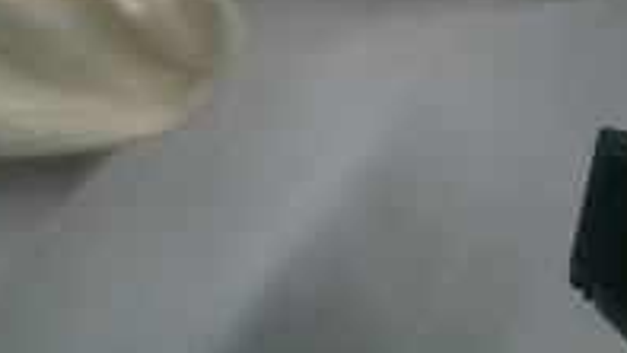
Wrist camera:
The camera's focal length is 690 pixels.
- Depth estimate for the surface at column 396, row 303, please.
1) 0.140 m
2) 0.296 m
- 1
- quick q: the surface at column 141, row 246 under 0.3 m from the cam?
1) Yes
2) No
- 1
- whats closer to the camera the surface at column 453, row 313 or the surface at column 619, row 198
1) the surface at column 619, row 198
2) the surface at column 453, row 313
- 1
- How far does the surface at column 87, row 84 lie from the point of view of this shot?
1) 0.034 m
2) 0.061 m
3) 0.194 m
4) 0.109 m
- 4
- Distance from the surface at column 396, row 303 to the surface at column 141, row 246?
1) 0.050 m
2) 0.025 m
- 1
